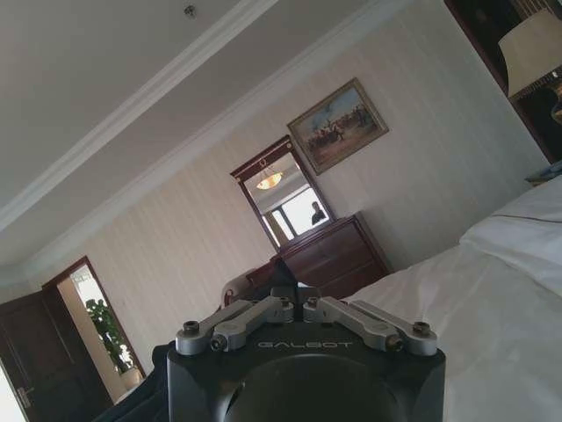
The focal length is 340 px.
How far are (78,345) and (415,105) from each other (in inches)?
194.33

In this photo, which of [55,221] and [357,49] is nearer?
[357,49]

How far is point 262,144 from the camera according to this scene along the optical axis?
11.602 feet

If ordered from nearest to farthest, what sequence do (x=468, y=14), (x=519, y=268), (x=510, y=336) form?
(x=510, y=336)
(x=519, y=268)
(x=468, y=14)

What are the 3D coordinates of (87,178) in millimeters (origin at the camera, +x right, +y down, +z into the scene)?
(-1855, -344, 3338)

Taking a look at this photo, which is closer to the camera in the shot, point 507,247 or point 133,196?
point 507,247

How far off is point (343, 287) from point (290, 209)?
97.3 centimetres

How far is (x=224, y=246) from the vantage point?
3.739 metres

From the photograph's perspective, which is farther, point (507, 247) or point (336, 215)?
point (336, 215)

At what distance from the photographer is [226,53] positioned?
268.9cm

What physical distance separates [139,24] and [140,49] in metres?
0.221

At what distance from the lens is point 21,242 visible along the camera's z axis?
12.600ft

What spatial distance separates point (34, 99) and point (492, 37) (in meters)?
3.421

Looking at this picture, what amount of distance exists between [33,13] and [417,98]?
9.305ft

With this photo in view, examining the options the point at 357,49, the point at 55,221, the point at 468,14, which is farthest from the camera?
the point at 55,221

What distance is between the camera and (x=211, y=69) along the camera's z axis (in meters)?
2.790

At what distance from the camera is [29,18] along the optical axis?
5.818ft

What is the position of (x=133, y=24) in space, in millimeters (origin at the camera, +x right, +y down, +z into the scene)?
(-899, -1191, 2136)

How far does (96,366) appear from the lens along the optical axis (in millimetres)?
4529

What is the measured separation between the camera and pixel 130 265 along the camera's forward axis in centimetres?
412.7

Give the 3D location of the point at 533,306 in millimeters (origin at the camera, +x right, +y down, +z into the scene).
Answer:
(470, 169, 627)

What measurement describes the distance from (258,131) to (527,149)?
2.399 m

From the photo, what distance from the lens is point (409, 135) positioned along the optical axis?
10.215ft
